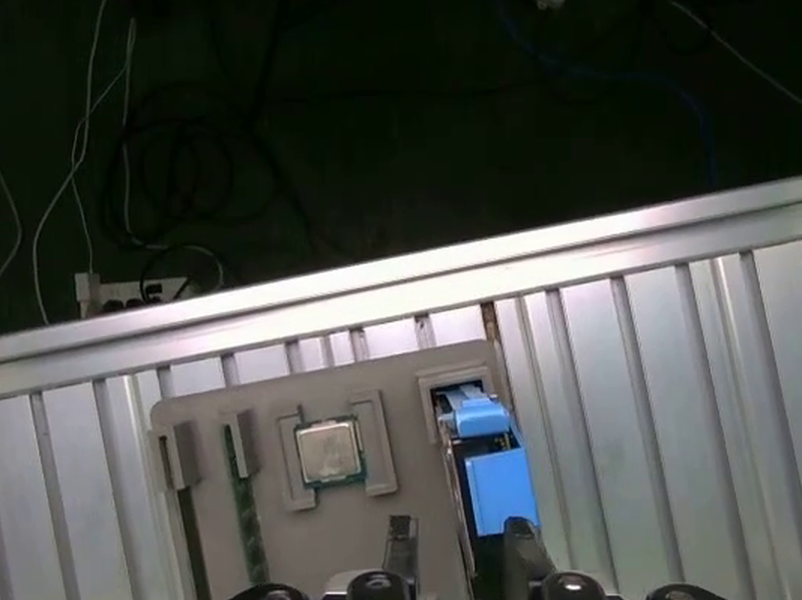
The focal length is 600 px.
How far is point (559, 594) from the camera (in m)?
0.110
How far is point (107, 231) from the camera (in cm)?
119.7
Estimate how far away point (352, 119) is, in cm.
118.3
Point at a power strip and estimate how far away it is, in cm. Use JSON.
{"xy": [98, 297], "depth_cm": 116.7}
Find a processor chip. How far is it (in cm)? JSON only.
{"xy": [331, 456], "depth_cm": 33.3}
